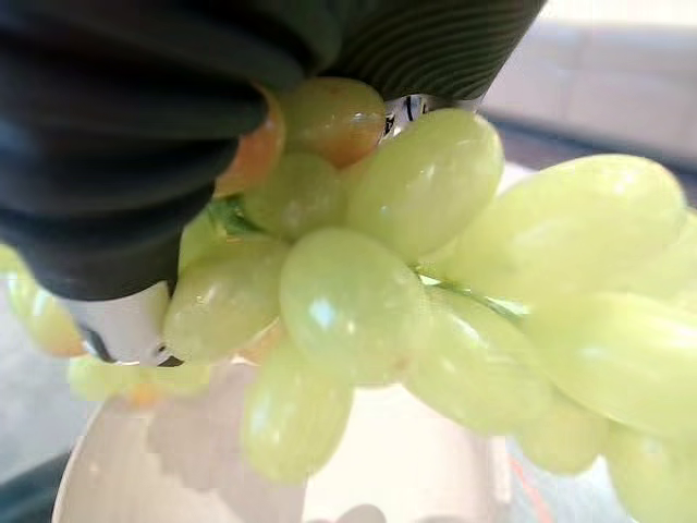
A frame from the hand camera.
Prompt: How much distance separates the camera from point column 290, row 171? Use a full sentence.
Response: The distance from the camera to point column 290, row 171 is 8.4 centimeters.

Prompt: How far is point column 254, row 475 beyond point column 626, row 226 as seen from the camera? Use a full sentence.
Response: Depth-wise, point column 254, row 475 exceeds point column 626, row 226 by 8.9 centimeters.

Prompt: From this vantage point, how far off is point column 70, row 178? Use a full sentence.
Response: The picture puts point column 70, row 178 at a depth of 4.5 centimeters.

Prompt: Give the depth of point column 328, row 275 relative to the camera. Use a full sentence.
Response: The range from the camera to point column 328, row 275 is 7.0 centimeters.

